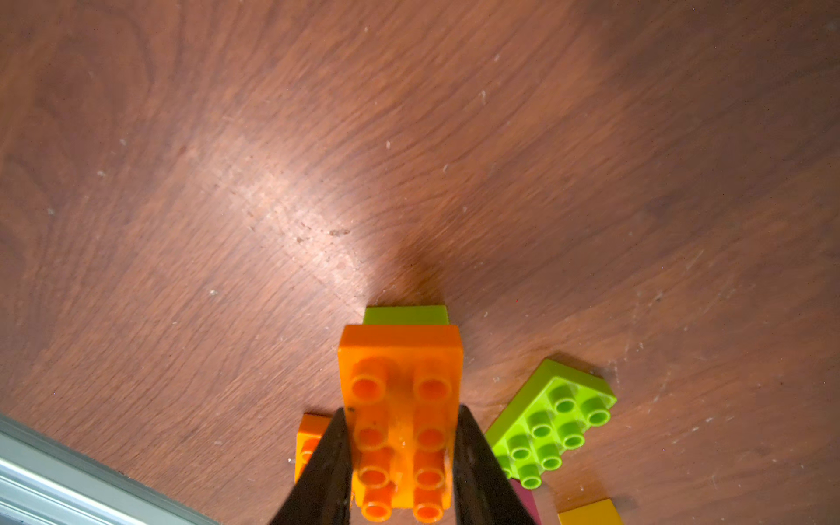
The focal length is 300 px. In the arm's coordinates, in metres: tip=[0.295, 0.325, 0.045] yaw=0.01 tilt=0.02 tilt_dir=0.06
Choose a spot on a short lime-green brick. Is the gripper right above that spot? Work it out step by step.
Short lime-green brick: at (404, 315)
Spot straight below the gripper: (409, 425)
Error right in the image ≈ -0.001 m
Error up in the image ≈ 0.021 m
Image right, in the arm's axes = (cos(yaw), sin(yaw)) = (cos(0.01), sin(0.01)) = (1.000, 0.010)
Image up, in the arm's axes = (-sin(yaw), cos(yaw)) = (-0.010, 1.000)
Move = error right * image right + error up * image up = -0.001 * (1.000, 0.010) + 0.021 * (-0.010, 1.000) = (-0.001, 0.021) m
Target = tip + move = (0.295, 0.325) + (-0.001, 0.021) = (0.294, 0.346) m
Distance to move = sqrt((-0.001)^2 + 0.021^2) = 0.021 m
Lined up (within 0.02 m)? 0.021 >= 0.02, so no
